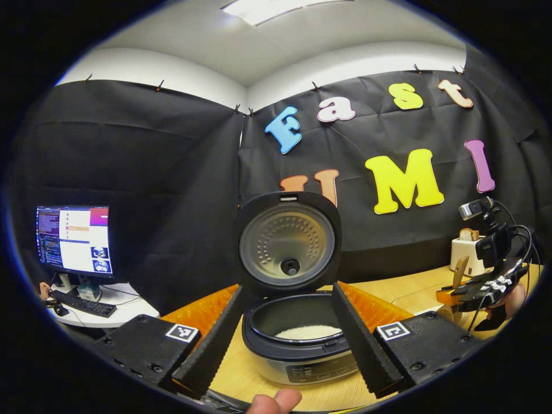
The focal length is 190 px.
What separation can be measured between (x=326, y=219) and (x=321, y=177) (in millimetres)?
568

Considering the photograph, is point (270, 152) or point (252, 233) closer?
point (252, 233)

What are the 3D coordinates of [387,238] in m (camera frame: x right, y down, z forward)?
(0.470, 0.151, 0.659)

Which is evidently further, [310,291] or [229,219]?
[229,219]

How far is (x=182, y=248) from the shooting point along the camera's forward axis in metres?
0.77

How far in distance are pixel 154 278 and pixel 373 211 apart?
1039 mm

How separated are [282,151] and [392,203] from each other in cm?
66.2

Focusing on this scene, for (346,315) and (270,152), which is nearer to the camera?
(346,315)

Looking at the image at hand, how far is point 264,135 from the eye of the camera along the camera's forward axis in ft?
3.51

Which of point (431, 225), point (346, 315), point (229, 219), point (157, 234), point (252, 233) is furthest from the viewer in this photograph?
point (229, 219)

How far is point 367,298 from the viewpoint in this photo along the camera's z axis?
10.4 cm

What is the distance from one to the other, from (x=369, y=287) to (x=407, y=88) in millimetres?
1138

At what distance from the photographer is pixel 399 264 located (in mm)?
624

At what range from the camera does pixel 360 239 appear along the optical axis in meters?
0.72

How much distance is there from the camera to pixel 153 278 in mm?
640

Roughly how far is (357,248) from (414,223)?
0.28 metres

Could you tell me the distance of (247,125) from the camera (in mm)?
1139

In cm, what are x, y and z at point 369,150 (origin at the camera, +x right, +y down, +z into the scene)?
(42.1, -29.4, 72.1)

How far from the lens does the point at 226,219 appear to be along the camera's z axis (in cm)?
97.5

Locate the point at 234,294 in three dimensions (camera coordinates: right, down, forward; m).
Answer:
(-0.035, 0.082, 0.133)

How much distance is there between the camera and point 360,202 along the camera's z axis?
741 mm

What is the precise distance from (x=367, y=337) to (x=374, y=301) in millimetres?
45

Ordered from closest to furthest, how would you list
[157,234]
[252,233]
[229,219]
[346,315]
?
[346,315] → [252,233] → [157,234] → [229,219]
